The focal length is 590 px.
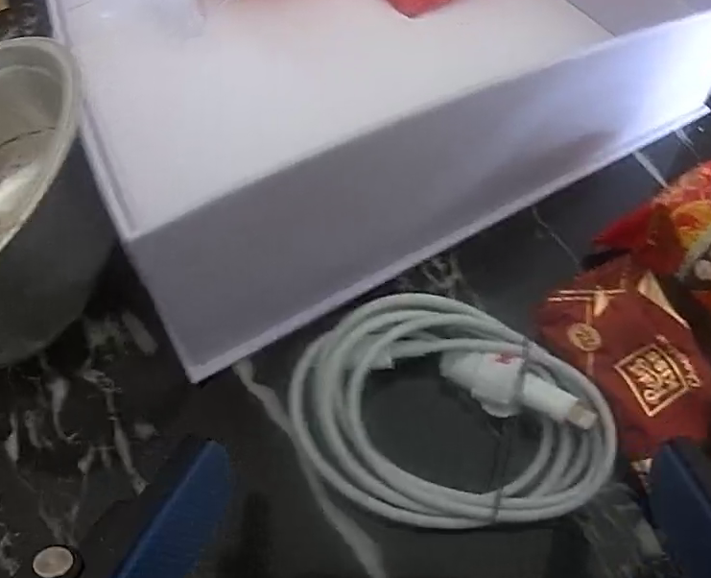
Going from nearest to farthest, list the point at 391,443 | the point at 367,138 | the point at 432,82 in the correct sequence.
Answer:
the point at 367,138 → the point at 391,443 → the point at 432,82

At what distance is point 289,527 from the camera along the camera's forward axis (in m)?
0.134

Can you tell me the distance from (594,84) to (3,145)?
0.192 metres

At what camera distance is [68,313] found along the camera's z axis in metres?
0.149

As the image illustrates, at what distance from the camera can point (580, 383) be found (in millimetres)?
139

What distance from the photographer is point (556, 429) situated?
14.3cm

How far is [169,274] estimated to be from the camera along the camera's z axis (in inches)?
4.70

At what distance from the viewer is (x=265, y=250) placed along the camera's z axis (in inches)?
5.16

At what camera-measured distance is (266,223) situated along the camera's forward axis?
12.4 cm

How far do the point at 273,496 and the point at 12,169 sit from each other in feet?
0.468

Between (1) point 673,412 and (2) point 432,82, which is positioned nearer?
(1) point 673,412

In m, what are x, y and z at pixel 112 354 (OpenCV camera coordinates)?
(-0.071, 0.019, 0.160)

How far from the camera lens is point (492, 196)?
0.556 ft

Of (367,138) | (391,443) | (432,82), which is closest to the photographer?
(367,138)

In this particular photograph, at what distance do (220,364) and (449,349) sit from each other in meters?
0.061

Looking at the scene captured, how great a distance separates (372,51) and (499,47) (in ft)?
0.174

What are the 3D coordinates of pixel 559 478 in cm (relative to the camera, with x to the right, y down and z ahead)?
(4.9, 4.7, 13.3)

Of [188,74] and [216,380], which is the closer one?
[216,380]

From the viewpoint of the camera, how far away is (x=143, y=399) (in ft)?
0.500

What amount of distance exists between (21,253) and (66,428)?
2.23 inches

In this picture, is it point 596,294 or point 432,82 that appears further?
point 432,82

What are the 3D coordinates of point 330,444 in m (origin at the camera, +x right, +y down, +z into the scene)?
(-0.006, 0.036, 0.135)

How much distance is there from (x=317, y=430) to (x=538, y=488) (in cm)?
5.7
